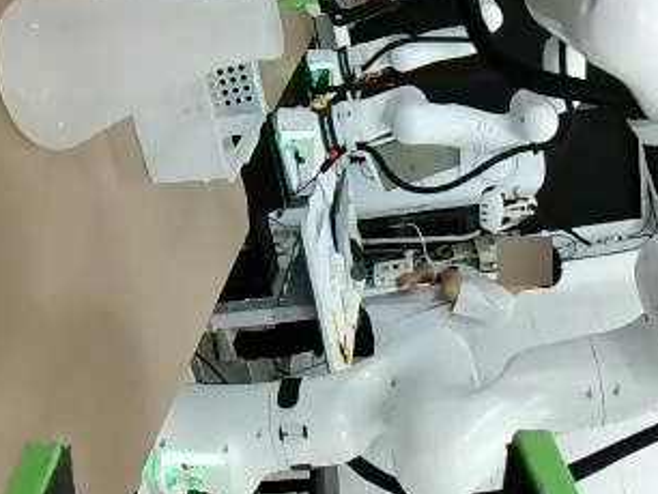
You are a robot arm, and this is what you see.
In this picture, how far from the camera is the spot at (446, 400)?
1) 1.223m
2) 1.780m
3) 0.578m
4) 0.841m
4) 0.841m
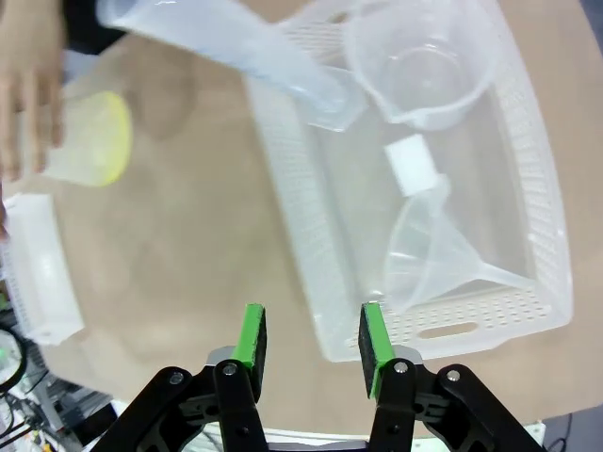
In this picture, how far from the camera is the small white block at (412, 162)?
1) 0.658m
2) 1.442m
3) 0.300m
3) 0.300m
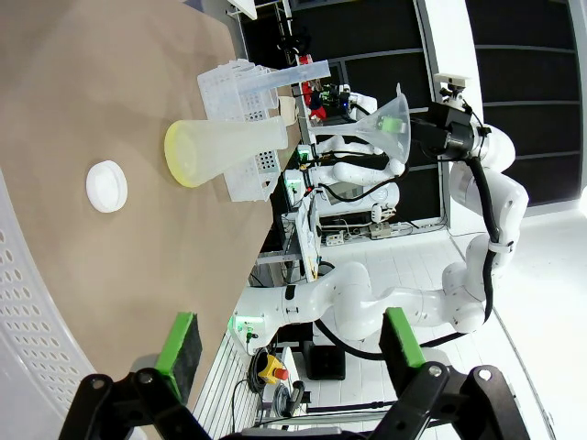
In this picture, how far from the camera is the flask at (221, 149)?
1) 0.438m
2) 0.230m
1) 0.438m
